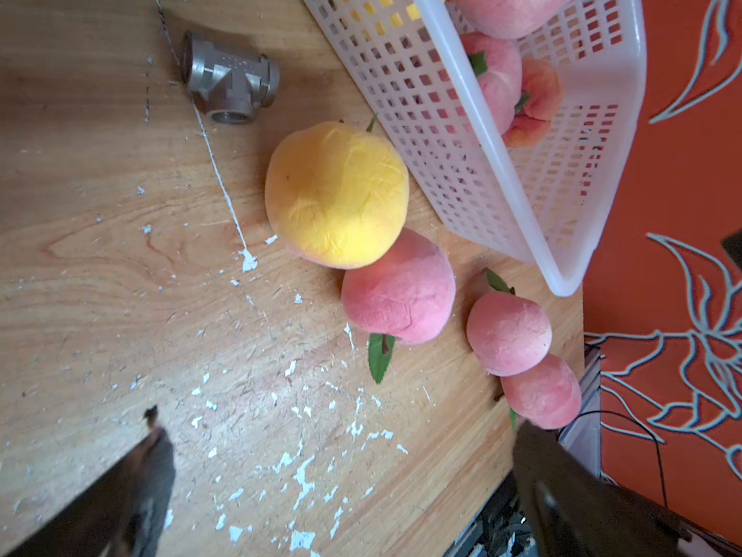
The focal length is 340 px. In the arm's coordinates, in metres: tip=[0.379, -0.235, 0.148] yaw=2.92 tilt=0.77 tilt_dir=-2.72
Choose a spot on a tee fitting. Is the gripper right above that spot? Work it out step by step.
Tee fitting: at (230, 76)
Spot straight below the gripper: (198, 340)
Gap right in the picture ≈ 0.009 m
Gap up in the picture ≈ 0.131 m
Picture right, in the arm's axes = (cos(yaw), sin(yaw)) = (cos(2.92), sin(2.92)) = (-0.976, 0.220)
Picture up, in the arm's axes = (-sin(yaw), cos(yaw)) = (-0.220, -0.976)
Move = gap right × picture right + gap up × picture up = 0.009 × (-0.976, 0.220) + 0.131 × (-0.220, -0.976) = (-0.038, -0.126) m
Target = tip + move = (0.379, -0.235) + (-0.038, -0.126) = (0.341, -0.361) m
Length of the move = √((-0.038)² + (-0.126)²) = 0.132 m
Lined up (within 0.02 m)? 0.132 ≥ 0.02, so no
